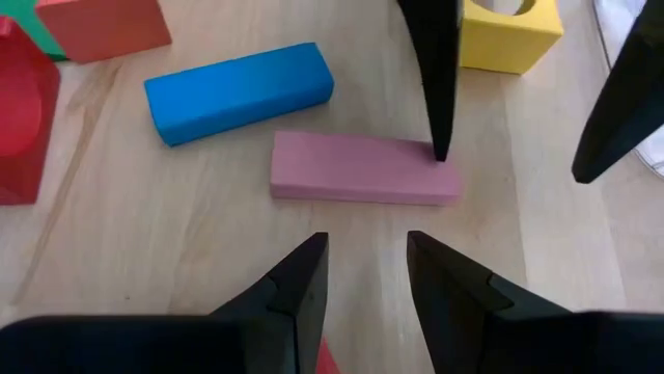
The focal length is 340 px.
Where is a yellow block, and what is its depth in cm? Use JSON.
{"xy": [515, 30], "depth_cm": 15.8}
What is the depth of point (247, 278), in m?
0.124
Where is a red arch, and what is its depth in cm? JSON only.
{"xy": [21, 114], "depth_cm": 12.4}
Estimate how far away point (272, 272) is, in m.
0.077
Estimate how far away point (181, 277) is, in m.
0.121
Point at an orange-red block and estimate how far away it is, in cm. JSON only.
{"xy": [104, 25], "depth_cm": 13.6}
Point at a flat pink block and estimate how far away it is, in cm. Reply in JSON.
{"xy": [362, 170], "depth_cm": 13.5}
